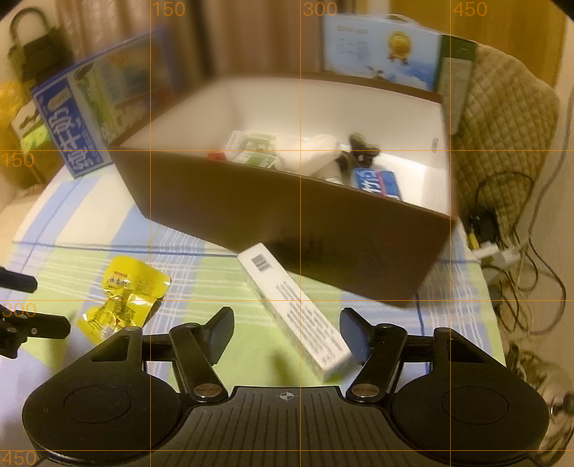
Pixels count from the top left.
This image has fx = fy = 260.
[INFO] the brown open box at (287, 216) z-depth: 0.20m
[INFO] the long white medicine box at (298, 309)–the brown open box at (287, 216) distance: 0.07m
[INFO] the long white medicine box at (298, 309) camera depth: 0.20m
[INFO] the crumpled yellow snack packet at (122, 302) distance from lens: 0.23m
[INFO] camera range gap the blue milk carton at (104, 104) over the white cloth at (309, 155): 0.06m
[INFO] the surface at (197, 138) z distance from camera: 0.38m
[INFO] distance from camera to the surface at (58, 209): 0.37m
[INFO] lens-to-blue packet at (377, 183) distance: 0.29m
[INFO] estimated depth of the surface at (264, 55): 1.15m
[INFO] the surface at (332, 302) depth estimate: 0.24m
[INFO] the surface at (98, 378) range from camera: 0.05m
